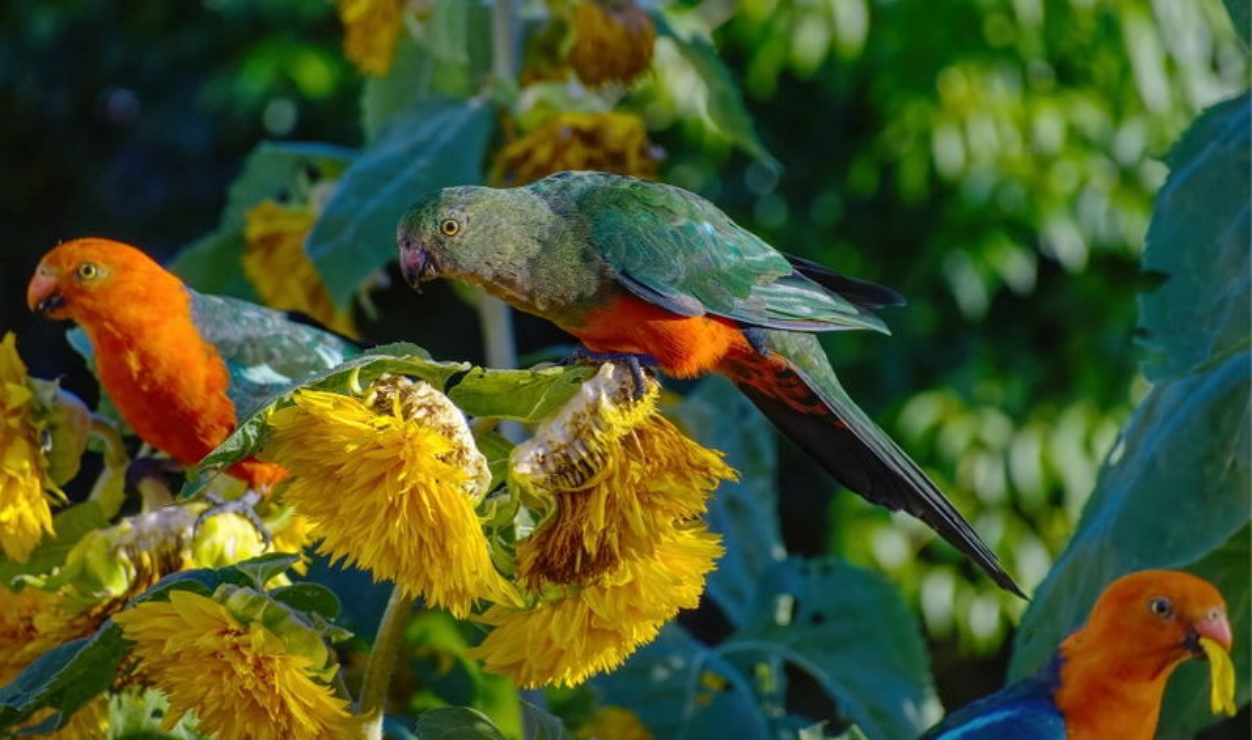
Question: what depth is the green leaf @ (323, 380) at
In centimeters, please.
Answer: about 97.5 cm

